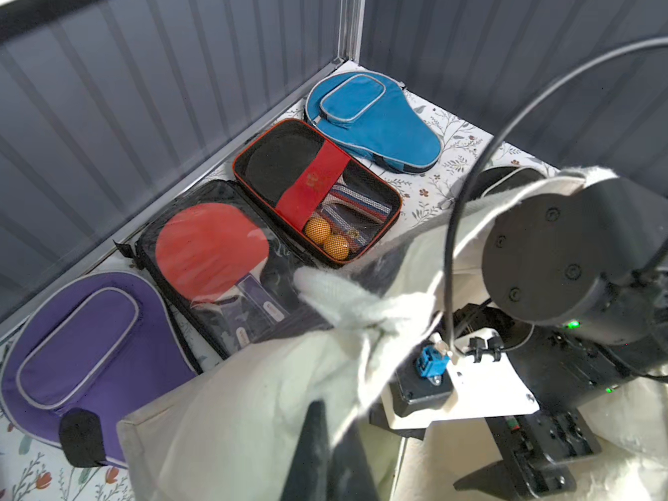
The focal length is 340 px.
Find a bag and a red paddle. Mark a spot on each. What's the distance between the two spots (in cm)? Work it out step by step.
Bag: at (358, 108), depth ≈ 63.4 cm
Red paddle: at (212, 250), depth ≈ 49.6 cm
Gap in the image plane ≈ 33.2 cm
Depth gap = 63.4 − 49.6 = 13.8 cm
Distance = √(gap in the image plane² + depth gap²) = √(33.2² + 13.8²) = 36.0 cm
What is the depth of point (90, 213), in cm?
50.0
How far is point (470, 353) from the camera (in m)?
0.21
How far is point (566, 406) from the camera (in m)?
0.21
